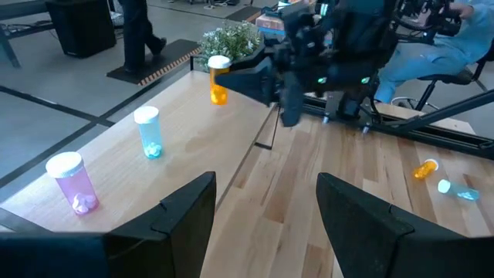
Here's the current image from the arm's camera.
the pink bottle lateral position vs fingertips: Left 165 millimetres.
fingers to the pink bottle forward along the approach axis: 92 millimetres.
